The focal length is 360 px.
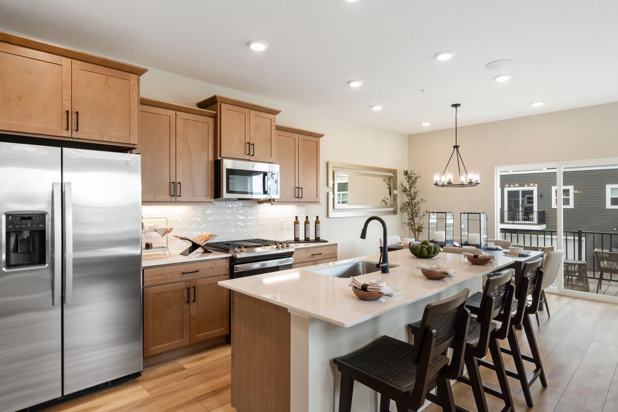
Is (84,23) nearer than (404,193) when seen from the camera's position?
Yes

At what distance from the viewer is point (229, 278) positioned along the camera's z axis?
365cm

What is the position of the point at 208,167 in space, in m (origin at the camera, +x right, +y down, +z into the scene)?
(-1.06, -0.41, 3.82)

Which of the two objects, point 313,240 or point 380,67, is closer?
point 380,67

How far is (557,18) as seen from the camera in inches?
105

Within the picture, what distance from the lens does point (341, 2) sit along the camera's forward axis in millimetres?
2462

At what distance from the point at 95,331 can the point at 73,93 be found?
175 cm

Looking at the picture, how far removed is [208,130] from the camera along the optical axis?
3.81 m

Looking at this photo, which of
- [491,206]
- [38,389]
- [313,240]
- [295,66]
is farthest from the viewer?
[491,206]

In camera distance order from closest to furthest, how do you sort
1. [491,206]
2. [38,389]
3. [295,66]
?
[38,389] → [295,66] → [491,206]

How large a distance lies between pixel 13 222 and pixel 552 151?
6457 mm

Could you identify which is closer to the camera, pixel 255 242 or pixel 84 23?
pixel 84 23

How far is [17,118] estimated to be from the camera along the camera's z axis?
2.42 meters

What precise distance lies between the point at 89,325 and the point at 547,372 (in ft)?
12.0

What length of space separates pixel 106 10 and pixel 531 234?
20.6 ft

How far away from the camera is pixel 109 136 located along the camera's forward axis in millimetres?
2831

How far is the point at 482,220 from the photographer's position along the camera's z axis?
14.5 feet

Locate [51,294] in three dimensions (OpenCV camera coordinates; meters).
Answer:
(-1.74, 0.60, 2.45)

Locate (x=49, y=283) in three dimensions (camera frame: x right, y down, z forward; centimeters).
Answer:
(-175, 52, 244)

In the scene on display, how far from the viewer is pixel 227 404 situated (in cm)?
257

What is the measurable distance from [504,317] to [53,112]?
335cm

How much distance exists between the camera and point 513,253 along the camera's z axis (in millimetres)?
4242

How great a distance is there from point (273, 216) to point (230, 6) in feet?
9.08
